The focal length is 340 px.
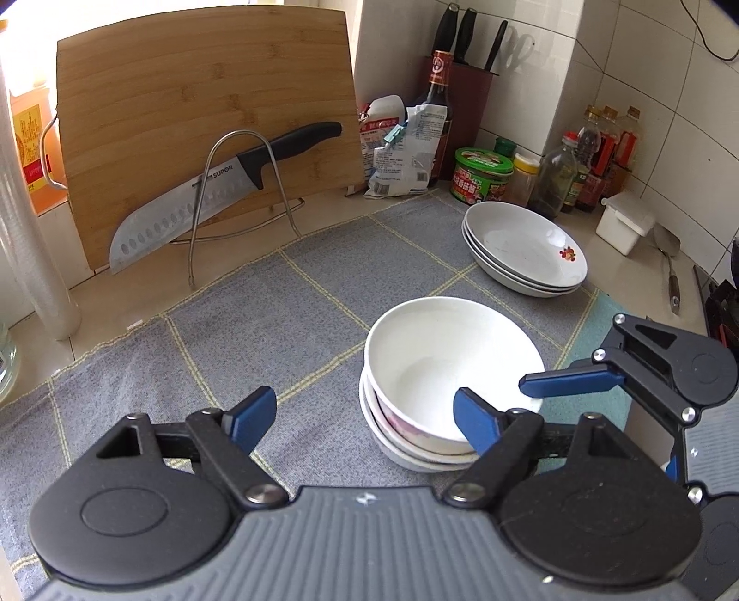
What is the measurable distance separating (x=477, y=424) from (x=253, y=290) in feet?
0.953

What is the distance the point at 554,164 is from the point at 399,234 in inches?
13.43

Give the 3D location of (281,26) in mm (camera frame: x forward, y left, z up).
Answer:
(294, 100, 336)

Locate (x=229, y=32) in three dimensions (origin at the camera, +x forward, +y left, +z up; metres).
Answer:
(0.263, 0.149, 0.306)

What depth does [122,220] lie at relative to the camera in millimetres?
271

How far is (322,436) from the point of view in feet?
0.829

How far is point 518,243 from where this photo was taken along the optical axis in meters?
0.454

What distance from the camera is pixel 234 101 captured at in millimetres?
303

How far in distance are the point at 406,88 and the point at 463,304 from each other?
50.4cm

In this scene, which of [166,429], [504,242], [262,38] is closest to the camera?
[166,429]

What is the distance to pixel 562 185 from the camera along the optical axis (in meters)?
0.530

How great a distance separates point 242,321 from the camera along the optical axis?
0.316 m

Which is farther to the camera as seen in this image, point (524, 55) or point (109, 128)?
point (524, 55)

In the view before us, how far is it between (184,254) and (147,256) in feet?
0.172

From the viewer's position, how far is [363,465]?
0.786 feet

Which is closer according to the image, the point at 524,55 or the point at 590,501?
the point at 590,501

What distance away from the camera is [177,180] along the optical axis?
0.972 feet

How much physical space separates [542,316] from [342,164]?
0.317 metres

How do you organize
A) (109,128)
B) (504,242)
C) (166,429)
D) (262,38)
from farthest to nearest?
(504,242) > (262,38) > (109,128) > (166,429)

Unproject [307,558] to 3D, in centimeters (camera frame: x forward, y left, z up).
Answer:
(4.1, 0.9, -3.6)

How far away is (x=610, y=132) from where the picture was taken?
1.752ft

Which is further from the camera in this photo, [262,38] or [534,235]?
[534,235]

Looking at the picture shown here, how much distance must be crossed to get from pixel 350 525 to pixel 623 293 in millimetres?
594
